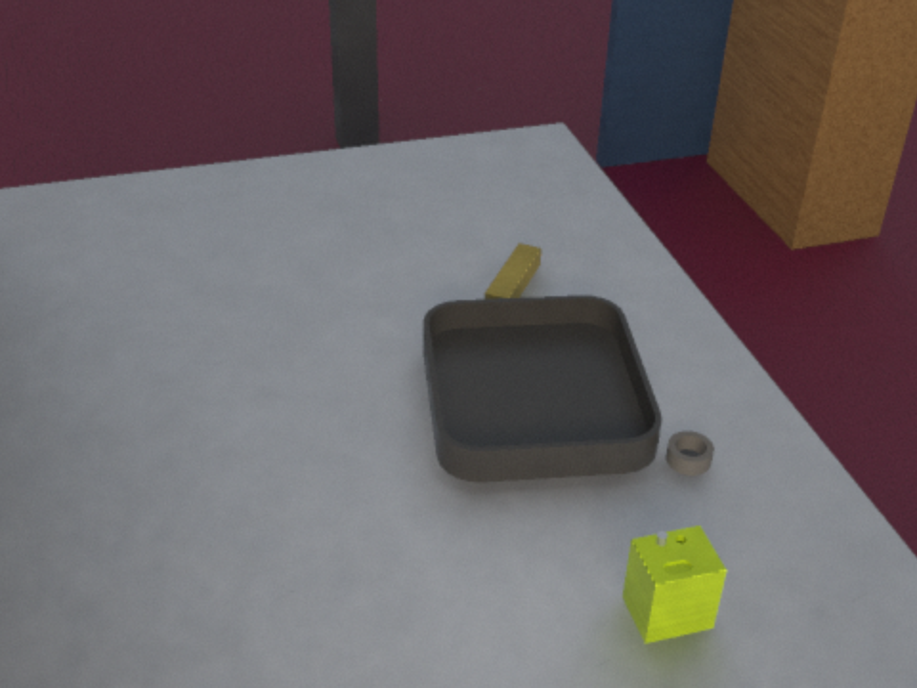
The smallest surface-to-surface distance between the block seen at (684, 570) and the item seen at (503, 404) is 0.150 metres.
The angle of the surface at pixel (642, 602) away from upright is 1°.
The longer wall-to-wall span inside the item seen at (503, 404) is 0.244 metres.
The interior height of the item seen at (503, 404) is 0.035 metres.
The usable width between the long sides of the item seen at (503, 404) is 0.218 metres.
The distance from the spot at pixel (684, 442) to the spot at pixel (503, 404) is 0.196 metres.
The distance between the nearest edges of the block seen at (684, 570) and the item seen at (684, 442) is 0.144 metres.
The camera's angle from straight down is 53°.
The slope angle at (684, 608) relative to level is 90°.
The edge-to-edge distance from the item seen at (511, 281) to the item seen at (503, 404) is 0.021 metres.
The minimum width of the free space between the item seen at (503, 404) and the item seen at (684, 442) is 0.010 metres.
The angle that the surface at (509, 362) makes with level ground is 0°.
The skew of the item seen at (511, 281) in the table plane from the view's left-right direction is 68°.
